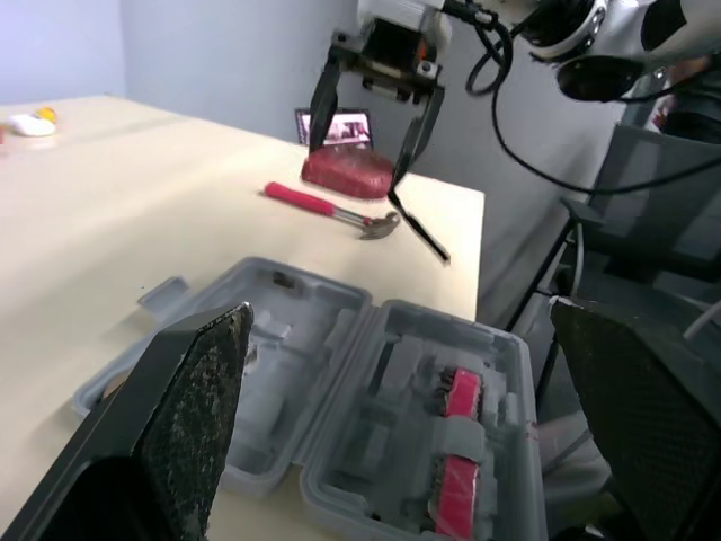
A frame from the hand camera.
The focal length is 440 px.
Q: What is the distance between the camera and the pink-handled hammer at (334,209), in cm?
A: 53.7 centimetres.
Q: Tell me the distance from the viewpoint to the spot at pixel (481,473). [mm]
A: 234 millimetres.
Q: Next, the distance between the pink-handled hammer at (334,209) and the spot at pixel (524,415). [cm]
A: 34.3 centimetres.
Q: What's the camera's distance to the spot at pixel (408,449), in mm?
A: 243 millimetres.
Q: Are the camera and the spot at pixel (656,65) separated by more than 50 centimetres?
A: No.
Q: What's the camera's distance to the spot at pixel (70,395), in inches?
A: 9.5 inches.
